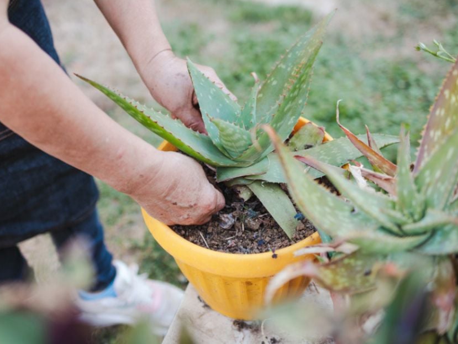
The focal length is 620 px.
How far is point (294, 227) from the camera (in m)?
0.70
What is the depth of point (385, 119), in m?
1.39
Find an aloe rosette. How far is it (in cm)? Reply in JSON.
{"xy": [245, 134], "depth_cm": 70.0}
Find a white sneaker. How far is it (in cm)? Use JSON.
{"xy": [133, 301], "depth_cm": 106.5}
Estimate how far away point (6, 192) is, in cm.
86.1
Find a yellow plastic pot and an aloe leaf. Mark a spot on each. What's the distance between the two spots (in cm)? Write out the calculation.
Yellow plastic pot: pixel (232, 270), depth ≈ 66.9 cm
Aloe leaf: pixel (168, 129), depth ≈ 72.2 cm
Offset across the image ≈ 17.1 cm
Depth offset = 72.2 - 66.9 = 5.3 cm
Total distance = sqrt(offset across the image^2 + depth offset^2) = sqrt(17.1^2 + 5.3^2) = 17.9 cm
